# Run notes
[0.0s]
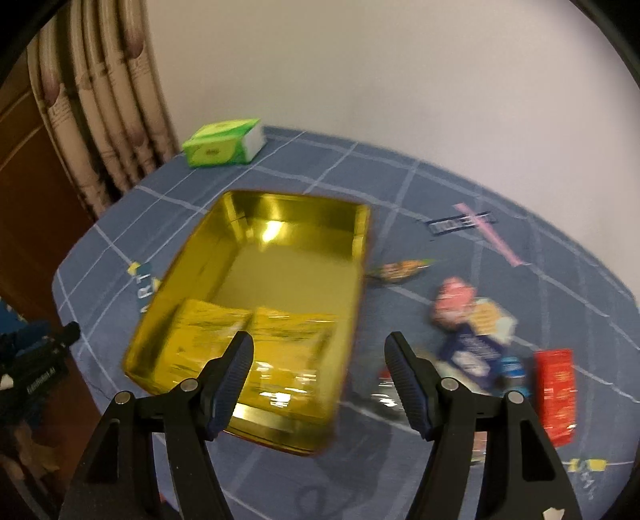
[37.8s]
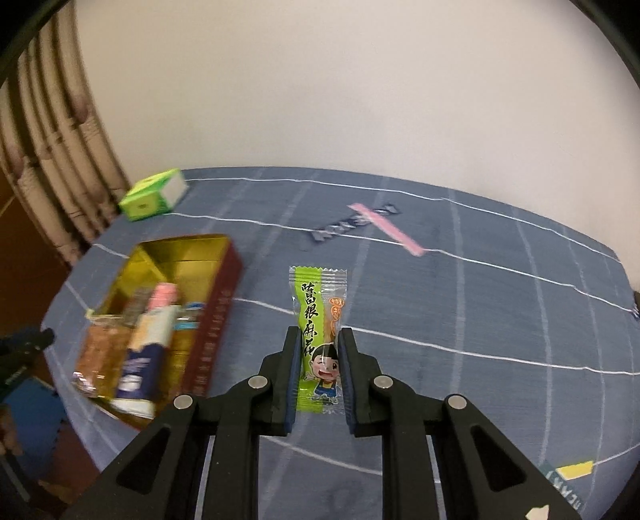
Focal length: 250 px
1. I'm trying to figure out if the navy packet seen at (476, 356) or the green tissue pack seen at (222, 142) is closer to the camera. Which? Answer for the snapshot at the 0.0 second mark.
Looking at the navy packet seen at (476, 356) and the green tissue pack seen at (222, 142), the camera sits closer to the navy packet.
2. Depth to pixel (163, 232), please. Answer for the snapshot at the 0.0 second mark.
The camera sees pixel (163, 232) at a depth of 11.9 inches.
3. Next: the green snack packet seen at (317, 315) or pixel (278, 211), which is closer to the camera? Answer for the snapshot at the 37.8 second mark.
Looking at the green snack packet seen at (317, 315) and pixel (278, 211), what sits nearer the lens is the green snack packet seen at (317, 315).
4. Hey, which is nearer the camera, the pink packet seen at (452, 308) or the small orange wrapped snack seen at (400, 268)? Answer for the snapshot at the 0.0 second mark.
Of the small orange wrapped snack seen at (400, 268) and the pink packet seen at (452, 308), the one nearer the lens is the pink packet.
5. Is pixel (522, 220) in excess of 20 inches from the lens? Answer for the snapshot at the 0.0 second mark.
no
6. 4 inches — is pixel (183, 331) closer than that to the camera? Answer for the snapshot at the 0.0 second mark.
no
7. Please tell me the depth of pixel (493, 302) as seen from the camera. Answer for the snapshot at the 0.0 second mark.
The scene depth at pixel (493, 302) is 9.1 inches.
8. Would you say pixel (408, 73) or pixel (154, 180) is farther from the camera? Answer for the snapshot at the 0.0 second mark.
Seen from the camera, of pixel (408, 73) and pixel (154, 180) the further one is pixel (154, 180).
